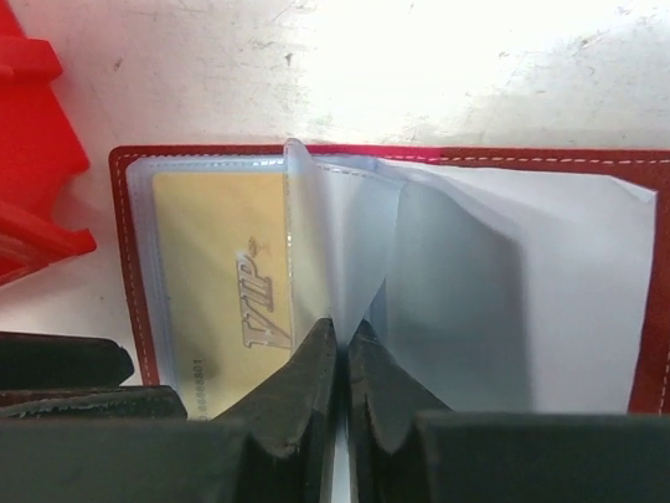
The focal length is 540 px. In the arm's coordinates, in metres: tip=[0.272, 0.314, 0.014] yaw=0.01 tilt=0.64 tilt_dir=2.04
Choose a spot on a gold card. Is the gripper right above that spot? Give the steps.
Gold card: pixel (218, 208)
Going straight down, the gripper lands at: (348, 319)
Gap right in the image ~ -0.040 m
Gap up in the image ~ 0.029 m
Image right, in the arm's axes = (cos(yaw), sin(yaw)) = (cos(0.01), sin(0.01)) = (1.000, 0.010)
Image up, in the arm's axes = (-sin(yaw), cos(yaw)) = (-0.010, 1.000)
Move = gap right * image right + gap up * image up = -0.040 * (1.000, 0.010) + 0.029 * (-0.010, 1.000) = (-0.040, 0.029) m
Goal = tip + move = (0.272, 0.314) + (-0.040, 0.029) = (0.232, 0.343) m
Length of the move = sqrt((-0.040)**2 + 0.029**2) = 0.049 m
Lined up (within 0.02 m)? 0.049 >= 0.02, so no
